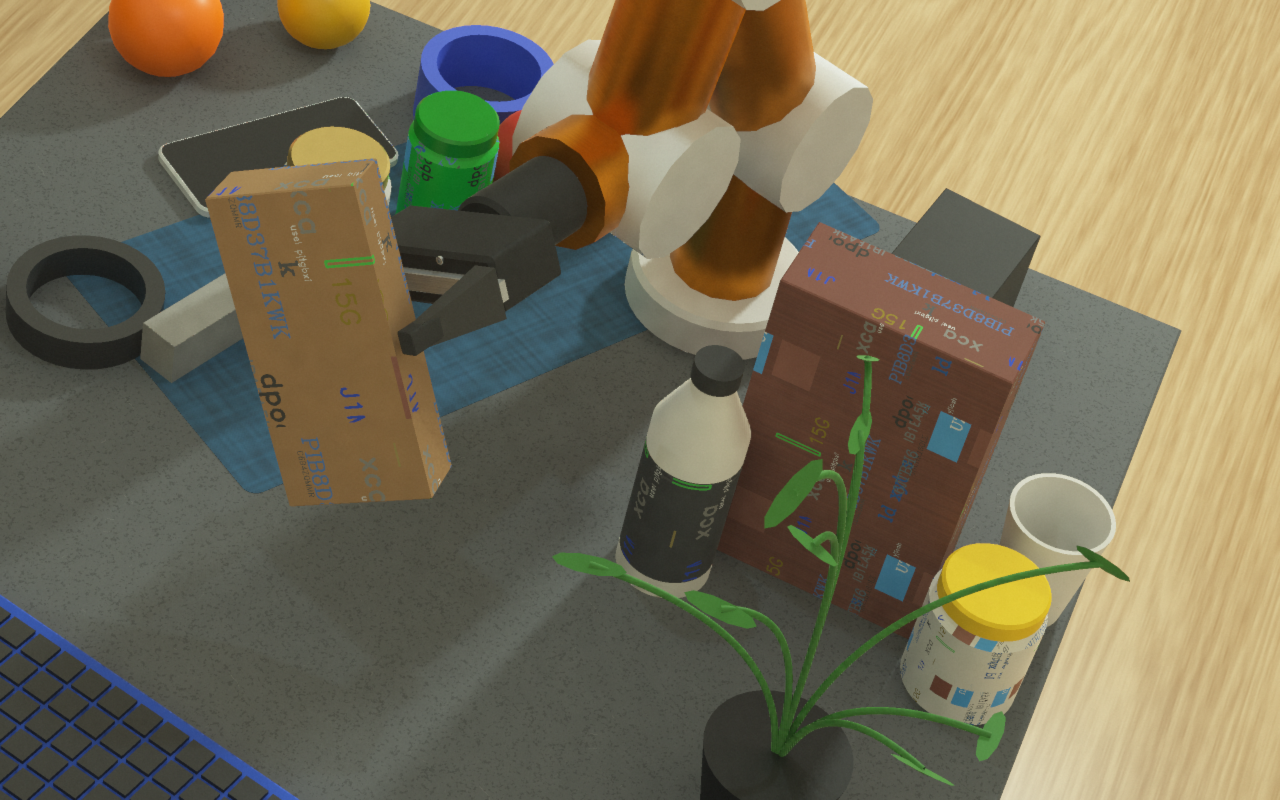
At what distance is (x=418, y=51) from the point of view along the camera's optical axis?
199.5 cm

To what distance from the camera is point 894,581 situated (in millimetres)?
1645

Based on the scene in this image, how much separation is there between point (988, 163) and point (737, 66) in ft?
4.905

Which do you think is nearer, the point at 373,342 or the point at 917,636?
the point at 373,342

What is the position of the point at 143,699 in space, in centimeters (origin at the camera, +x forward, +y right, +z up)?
(151.4, -28.2, -17.0)

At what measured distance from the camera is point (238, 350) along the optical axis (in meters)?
1.741

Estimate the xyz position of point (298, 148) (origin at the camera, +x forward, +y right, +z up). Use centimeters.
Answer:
(167.2, -21.4, 15.8)

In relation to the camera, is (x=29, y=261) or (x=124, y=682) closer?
(x=124, y=682)

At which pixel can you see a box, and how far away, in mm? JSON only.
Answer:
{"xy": [916, 429], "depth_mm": 1562}

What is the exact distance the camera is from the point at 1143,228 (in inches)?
119.77

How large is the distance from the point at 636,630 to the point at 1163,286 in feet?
4.878

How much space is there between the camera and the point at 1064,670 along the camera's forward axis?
2544mm

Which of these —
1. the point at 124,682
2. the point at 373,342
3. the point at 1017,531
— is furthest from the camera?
the point at 1017,531

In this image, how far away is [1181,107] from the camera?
10.566ft

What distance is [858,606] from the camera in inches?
65.80

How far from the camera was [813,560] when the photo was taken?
166.3 cm

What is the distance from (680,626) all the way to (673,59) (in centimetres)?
35.1

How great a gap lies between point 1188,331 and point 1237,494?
0.795ft
